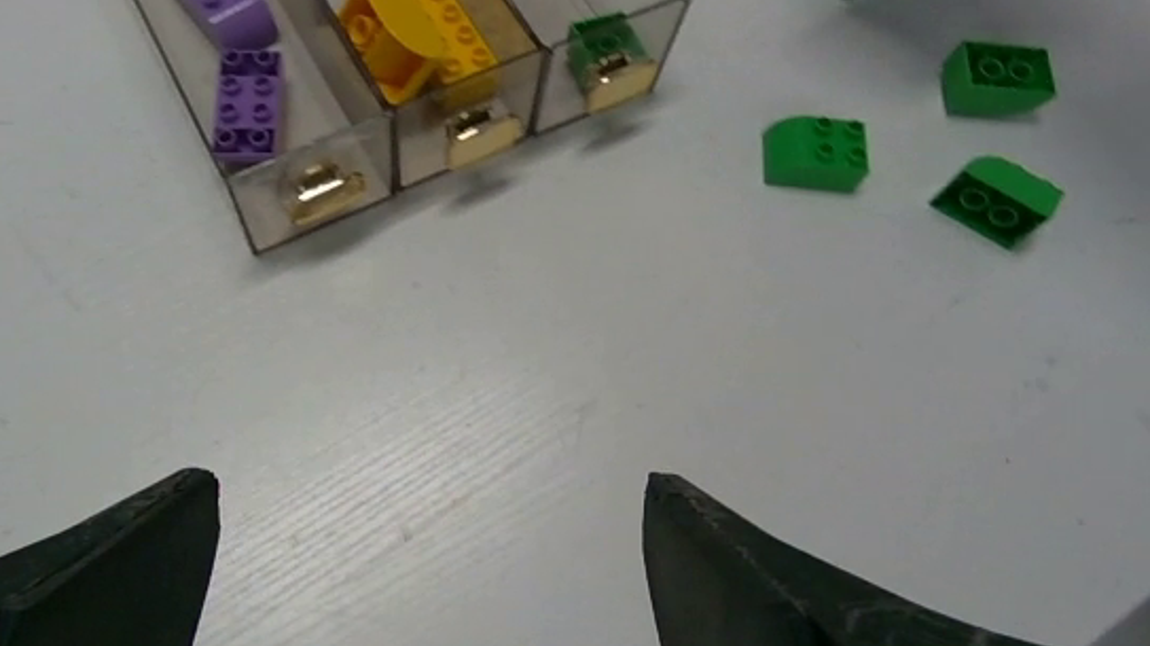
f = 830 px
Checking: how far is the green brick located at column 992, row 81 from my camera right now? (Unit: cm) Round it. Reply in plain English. Measured from the camera, the green brick located at column 992, row 81 is 44 centimetres away.
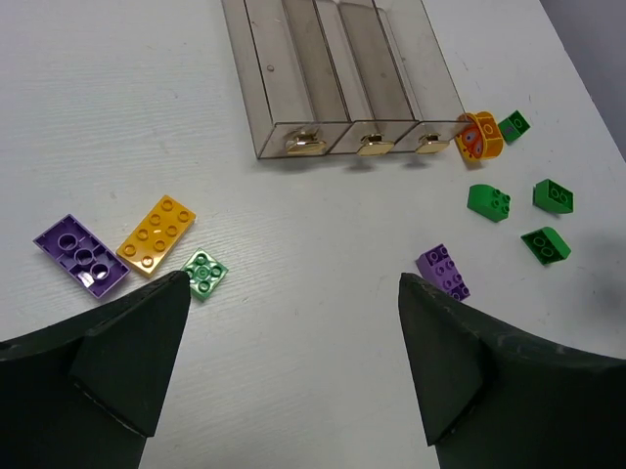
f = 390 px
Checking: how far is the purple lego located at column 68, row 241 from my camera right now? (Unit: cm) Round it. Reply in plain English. Measured from the camera, the purple lego located at column 68, row 241 is 29 centimetres away.
